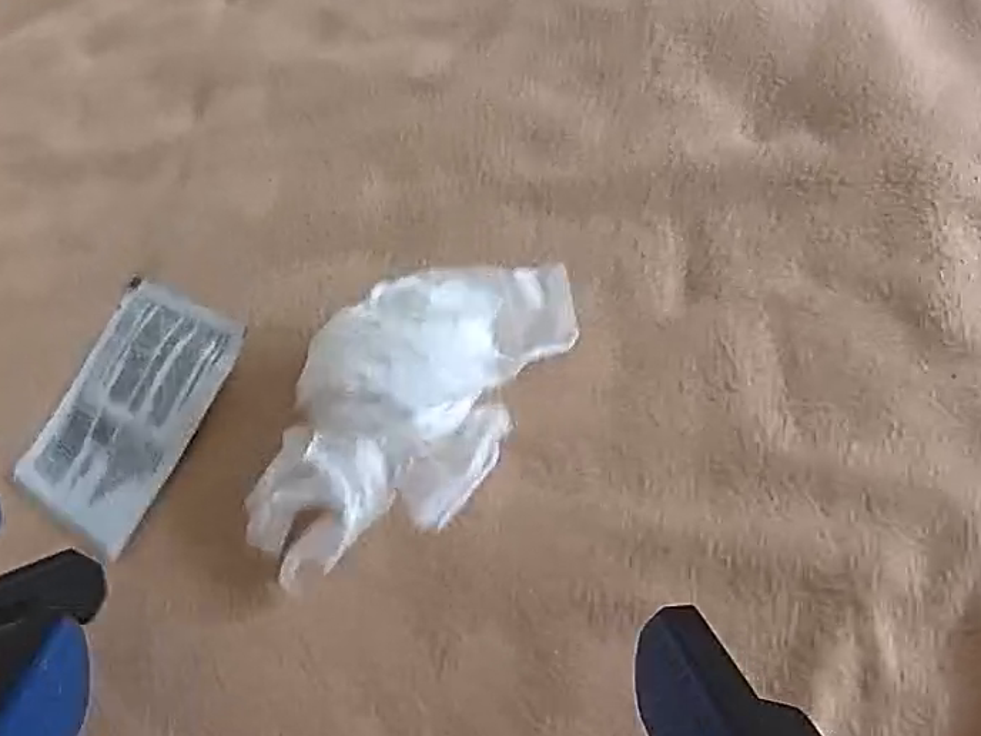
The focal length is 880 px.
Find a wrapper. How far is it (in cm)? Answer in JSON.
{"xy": [411, 410], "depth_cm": 19.6}
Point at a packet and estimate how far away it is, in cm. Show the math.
Pixel: (133, 424)
Endpoints: (60, 523), (198, 303)
Size in the image = sqrt((198 - 60)^2 + (523 - 303)^2) = 260 px
True size: about 8.1 cm
Distance = focal length * true size / size in the image = 880 * 8.1 / 260 = 27.4 cm
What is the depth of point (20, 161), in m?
0.347
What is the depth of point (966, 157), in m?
0.194
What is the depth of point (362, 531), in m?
0.219
